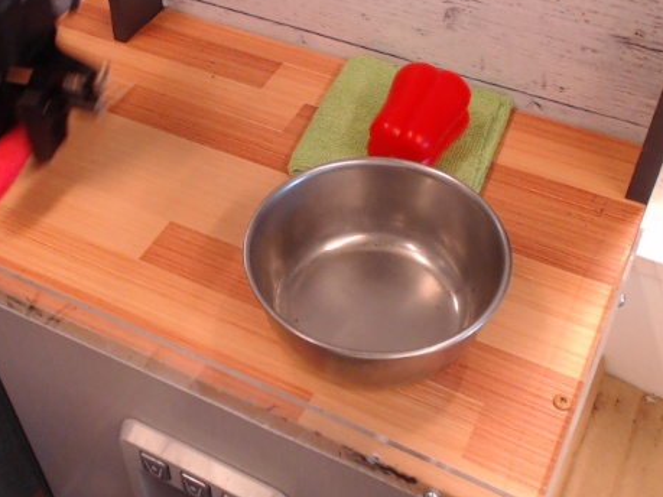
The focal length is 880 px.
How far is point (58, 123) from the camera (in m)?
0.495
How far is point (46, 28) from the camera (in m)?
0.466
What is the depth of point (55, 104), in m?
0.467
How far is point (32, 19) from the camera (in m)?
0.450
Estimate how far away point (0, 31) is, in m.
0.431
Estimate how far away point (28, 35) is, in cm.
44.9
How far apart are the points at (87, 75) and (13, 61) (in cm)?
3.8
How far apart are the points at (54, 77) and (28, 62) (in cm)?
1.6
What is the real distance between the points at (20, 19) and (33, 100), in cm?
4.2
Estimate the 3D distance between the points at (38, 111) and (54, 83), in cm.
1.7
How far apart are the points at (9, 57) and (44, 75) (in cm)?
2.1
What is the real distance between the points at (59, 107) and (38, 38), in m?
0.038
